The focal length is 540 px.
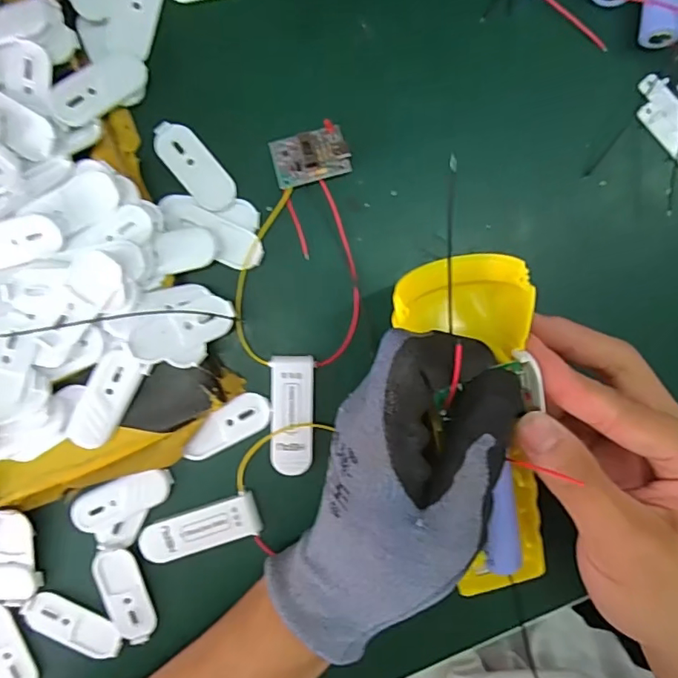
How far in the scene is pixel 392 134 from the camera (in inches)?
10.61

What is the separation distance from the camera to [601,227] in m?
0.278

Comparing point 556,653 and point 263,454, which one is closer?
point 263,454

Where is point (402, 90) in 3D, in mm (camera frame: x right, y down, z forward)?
(31, -123, 269)

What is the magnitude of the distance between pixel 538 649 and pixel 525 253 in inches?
10.64

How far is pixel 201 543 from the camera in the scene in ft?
0.882

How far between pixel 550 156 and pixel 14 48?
10.08 inches

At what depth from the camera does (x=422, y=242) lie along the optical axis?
0.897 feet

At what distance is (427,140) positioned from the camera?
27.1 cm

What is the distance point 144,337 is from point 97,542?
109mm

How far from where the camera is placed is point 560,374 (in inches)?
8.10

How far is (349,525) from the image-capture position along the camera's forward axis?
209mm

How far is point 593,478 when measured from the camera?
205mm

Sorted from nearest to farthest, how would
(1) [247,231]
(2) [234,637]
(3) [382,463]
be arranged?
1. (3) [382,463]
2. (2) [234,637]
3. (1) [247,231]

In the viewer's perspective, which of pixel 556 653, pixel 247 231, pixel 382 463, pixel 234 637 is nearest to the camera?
pixel 382 463

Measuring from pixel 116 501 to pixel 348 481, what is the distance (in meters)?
0.132

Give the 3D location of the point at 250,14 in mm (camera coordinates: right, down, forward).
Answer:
(-43, -159, 266)

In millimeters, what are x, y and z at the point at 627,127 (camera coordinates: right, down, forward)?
(146, -107, 274)

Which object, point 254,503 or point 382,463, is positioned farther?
point 254,503

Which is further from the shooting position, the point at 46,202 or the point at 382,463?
the point at 46,202

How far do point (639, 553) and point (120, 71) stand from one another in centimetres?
30.1

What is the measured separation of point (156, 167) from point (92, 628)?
0.232 meters

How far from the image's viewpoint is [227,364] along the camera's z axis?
0.272m
